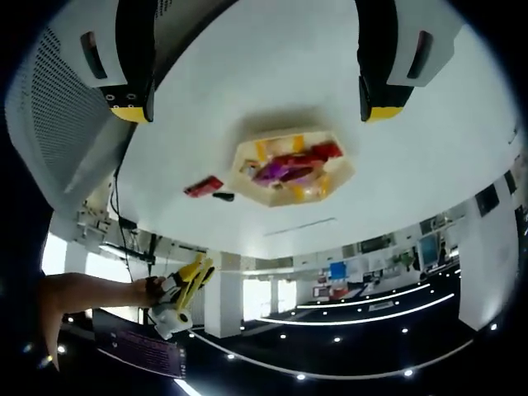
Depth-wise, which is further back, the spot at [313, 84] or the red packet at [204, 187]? The red packet at [204, 187]
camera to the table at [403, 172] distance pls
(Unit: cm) 30.6 cm
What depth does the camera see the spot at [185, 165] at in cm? 29.9 cm
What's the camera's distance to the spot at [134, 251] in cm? 71.6 cm
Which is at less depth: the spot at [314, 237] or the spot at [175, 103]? The spot at [175, 103]
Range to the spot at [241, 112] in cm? 20.6 cm
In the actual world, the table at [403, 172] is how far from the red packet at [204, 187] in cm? 46.1 cm
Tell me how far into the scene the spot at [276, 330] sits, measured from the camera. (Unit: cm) 427.7 cm
